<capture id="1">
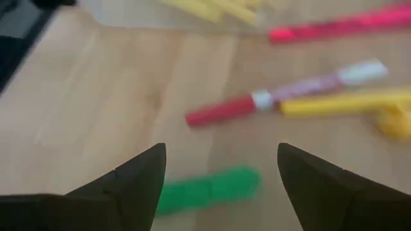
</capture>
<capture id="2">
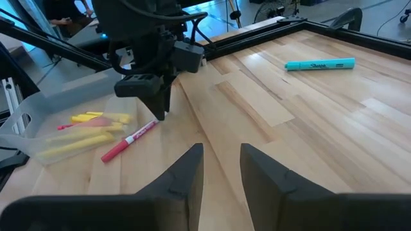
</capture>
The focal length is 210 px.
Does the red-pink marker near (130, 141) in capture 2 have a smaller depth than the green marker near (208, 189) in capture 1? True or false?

false

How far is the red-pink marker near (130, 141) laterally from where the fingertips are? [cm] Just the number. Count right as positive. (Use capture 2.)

-13.4

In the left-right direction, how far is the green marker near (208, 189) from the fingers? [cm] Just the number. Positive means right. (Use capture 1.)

-0.8

